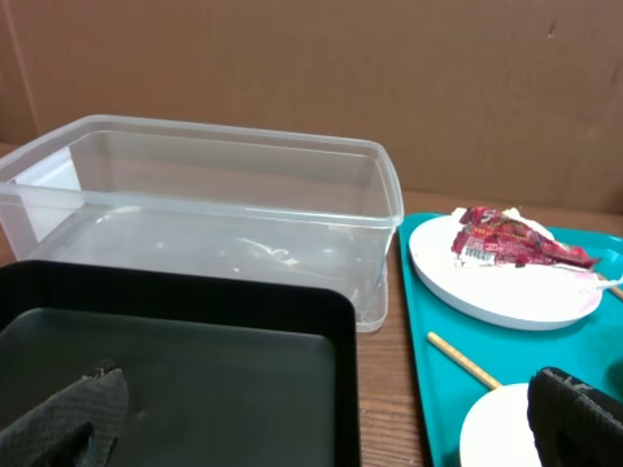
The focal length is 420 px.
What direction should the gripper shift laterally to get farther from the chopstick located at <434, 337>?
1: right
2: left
2

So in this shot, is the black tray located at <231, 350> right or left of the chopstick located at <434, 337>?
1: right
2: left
2

